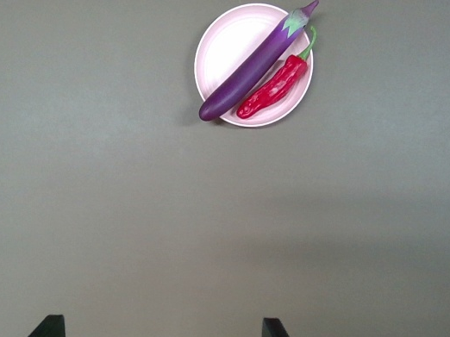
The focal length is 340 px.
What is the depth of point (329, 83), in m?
0.582
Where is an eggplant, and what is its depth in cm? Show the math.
Position in the image: (239, 84)
Opposite edges: (253, 53), (269, 68)
Apparent span = √((269 - 253)² + (68 - 53)²) = 22 px
Real span ≈ 3.6 cm
Depth = focal length × real span / apparent span = 340 × 3.6 / 22 = 55.6 cm
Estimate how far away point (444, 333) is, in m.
0.645
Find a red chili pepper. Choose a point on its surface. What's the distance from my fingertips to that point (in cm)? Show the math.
Where the fingertips would meet: pixel (164, 336), depth ≈ 16.4 cm
Red chili pepper: pixel (287, 77), depth ≈ 54.4 cm
Forward = object depth - fingertip depth = 54.4 - 16.4 = 38.0 cm
Right of the fingertips ≈ 17.7 cm
Down from the fingertips ≈ -28.1 cm
Total distance = √(forward² + right² + down²) = √(38.0² + 17.7² + (-28.1)²) = 50.5 cm
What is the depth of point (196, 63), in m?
0.564
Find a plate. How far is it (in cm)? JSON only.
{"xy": [237, 32], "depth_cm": 57.0}
